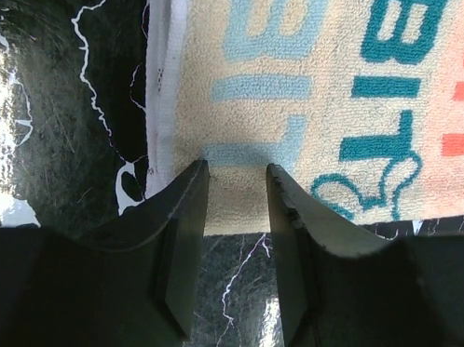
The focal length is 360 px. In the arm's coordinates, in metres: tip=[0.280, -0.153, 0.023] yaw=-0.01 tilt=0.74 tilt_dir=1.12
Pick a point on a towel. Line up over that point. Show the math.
Towel: pixel (358, 59)
Where the gripper would land: (236, 175)
Gap right in the picture ~ 0.049 m
Gap up in the picture ~ 0.047 m
Picture right, in the arm's axes = (cos(yaw), sin(yaw)) = (cos(-0.01), sin(-0.01)) = (1.000, -0.010)
Picture up, in the arm's axes = (-sin(yaw), cos(yaw)) = (0.010, 1.000)
Move = gap right * picture right + gap up * picture up = 0.049 * (1.000, -0.010) + 0.047 * (0.010, 1.000) = (0.049, 0.047) m
New position = tip + move = (0.280, -0.153) + (0.049, 0.047) = (0.329, -0.106) m
Length of the move = sqrt(0.049**2 + 0.047**2) = 0.068 m
Lined up already (within 0.02 m)? 0.068 >= 0.02, so no
